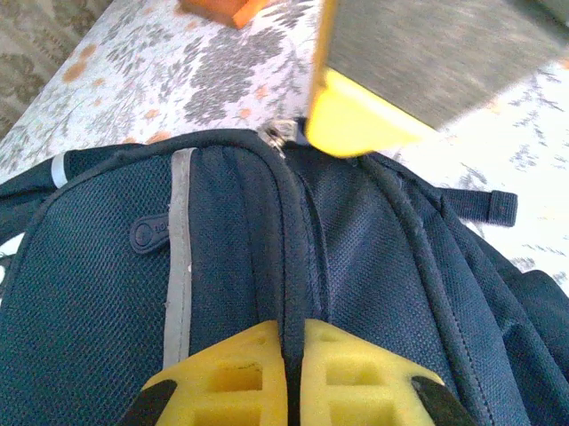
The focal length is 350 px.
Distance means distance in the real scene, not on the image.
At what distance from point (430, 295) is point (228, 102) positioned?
29.5 cm

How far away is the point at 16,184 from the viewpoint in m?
0.230

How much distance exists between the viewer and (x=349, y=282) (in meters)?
0.111

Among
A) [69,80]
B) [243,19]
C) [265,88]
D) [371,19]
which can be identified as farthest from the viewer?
[69,80]

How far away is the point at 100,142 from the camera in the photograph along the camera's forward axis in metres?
0.385

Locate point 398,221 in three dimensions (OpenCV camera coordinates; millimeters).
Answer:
(40, 3, 125)

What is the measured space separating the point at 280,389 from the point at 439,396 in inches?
1.06

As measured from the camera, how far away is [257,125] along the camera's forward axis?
32.0cm

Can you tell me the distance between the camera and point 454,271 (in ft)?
0.409

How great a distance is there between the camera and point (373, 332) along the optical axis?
0.104 meters

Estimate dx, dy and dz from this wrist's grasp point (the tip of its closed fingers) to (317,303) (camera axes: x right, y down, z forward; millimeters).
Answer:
(7, -8, 7)

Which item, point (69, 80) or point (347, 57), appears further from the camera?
point (69, 80)

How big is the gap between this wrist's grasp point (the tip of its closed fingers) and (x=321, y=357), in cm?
2.4

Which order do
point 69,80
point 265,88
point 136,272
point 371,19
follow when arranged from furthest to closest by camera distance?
point 69,80
point 265,88
point 136,272
point 371,19

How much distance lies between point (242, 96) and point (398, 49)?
11.32 inches

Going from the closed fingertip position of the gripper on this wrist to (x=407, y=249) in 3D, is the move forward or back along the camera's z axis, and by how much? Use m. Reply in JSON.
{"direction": "forward", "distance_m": 0.026}

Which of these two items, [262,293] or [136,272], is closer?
[262,293]

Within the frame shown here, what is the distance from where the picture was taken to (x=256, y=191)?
0.367 ft

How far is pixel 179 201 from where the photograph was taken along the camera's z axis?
4.92 inches

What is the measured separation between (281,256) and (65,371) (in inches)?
3.81

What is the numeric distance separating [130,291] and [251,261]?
51 mm

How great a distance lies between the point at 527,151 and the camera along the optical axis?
0.230m

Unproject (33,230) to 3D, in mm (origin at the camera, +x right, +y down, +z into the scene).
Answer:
(-116, 8, 157)

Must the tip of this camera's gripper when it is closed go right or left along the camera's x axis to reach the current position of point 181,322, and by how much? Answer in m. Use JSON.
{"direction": "left", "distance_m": 0.037}

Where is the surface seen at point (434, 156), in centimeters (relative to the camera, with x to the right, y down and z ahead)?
(10.6, -4.1, 25.0)

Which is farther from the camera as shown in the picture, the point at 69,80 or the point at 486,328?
the point at 69,80
